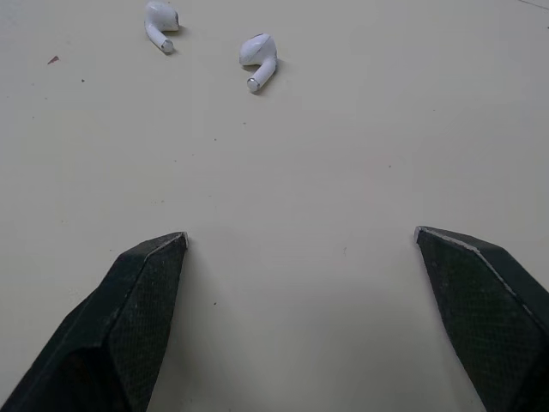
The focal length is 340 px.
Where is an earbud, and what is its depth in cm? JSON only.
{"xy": [258, 51], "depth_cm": 14.4}
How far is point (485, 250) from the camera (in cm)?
7.3
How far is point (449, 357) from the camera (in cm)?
8.9
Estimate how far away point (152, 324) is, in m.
0.074
